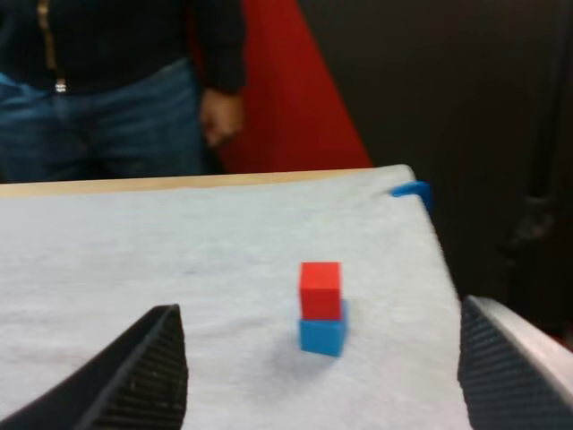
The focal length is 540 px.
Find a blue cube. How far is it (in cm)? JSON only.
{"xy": [322, 333], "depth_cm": 51.3}
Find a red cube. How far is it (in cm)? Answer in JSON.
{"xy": [319, 288], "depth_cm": 49.3}
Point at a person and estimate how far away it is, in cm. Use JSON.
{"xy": [99, 90], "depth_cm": 90.7}
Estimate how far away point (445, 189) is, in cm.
131.7
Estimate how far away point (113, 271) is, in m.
0.65
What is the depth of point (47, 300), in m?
0.61
